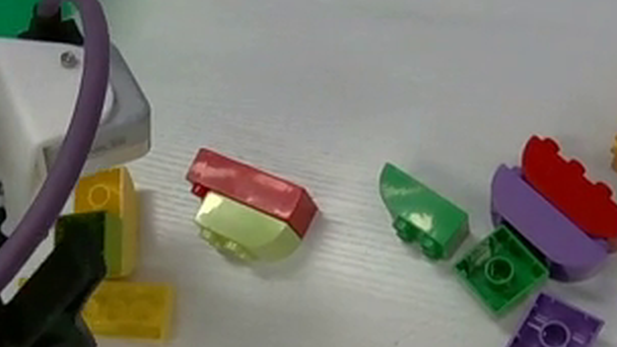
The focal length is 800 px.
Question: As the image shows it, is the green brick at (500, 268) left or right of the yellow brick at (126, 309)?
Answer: right

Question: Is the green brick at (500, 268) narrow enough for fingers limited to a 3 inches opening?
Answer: yes

